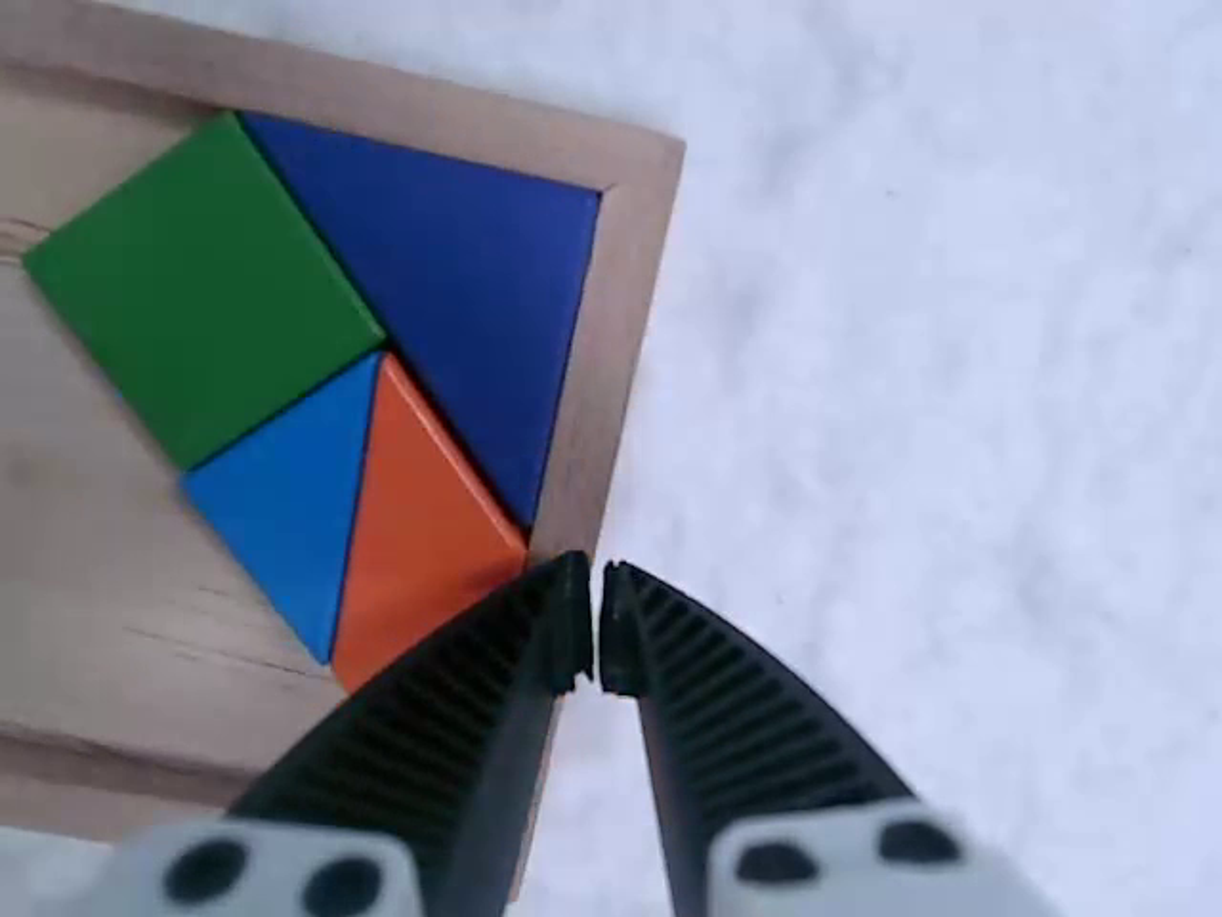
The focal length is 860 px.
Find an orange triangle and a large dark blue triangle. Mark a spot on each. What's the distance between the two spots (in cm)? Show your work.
Orange triangle: at (434, 543), depth ≈ 12.1 cm
Large dark blue triangle: at (464, 253), depth ≈ 11.5 cm
Gap in the image plane ≈ 4.0 cm
Depth gap = 12.1 − 11.5 = 0.6 cm
Total distance = √(gap in the image plane² + depth gap²) = √(4.0² + 0.6²) = 4.0 cm
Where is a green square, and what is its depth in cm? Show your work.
Pixel: (197, 285)
Edge pixels: (124, 183), (280, 408)
Size in the image = √((280 − 124)² + (408 − 183)²) = 274 px
True size ≈ 3.5 cm
Depth = focal length × true size / size in the image = 860 × 3.5 / 274 = 11.0 cm
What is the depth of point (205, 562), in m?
0.13
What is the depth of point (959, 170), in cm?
12.1
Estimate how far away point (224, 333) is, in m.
0.12
